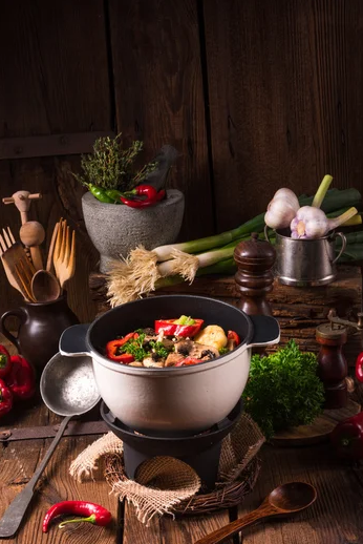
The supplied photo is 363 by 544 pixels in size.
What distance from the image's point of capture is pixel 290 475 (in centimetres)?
226

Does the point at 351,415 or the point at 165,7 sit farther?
the point at 165,7

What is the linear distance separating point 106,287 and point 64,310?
0.20 meters

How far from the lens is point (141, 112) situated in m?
3.19

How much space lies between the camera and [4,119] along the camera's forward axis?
124 inches

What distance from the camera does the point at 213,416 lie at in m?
2.01

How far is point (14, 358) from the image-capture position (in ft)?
9.19

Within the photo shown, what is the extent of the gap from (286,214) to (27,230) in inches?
36.7

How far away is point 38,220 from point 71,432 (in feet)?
3.67

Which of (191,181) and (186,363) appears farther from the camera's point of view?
(191,181)

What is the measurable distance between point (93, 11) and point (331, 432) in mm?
1797

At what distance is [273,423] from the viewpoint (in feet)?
7.87

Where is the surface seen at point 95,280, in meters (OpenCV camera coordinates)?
(-0.32, 0.03, 3.00)

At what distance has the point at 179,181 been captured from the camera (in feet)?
10.8

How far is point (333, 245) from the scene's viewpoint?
2.85 m

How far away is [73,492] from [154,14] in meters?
1.83

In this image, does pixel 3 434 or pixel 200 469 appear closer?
pixel 200 469

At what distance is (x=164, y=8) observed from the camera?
3076mm

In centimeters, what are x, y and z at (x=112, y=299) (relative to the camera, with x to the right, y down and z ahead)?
(-24, 10, 284)

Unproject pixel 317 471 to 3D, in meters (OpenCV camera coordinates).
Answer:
(0.39, 0.57, 2.28)

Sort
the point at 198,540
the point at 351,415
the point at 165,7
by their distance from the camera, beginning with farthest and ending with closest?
the point at 165,7 > the point at 351,415 > the point at 198,540

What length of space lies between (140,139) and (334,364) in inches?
49.8

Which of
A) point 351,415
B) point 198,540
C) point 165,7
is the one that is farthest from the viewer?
point 165,7
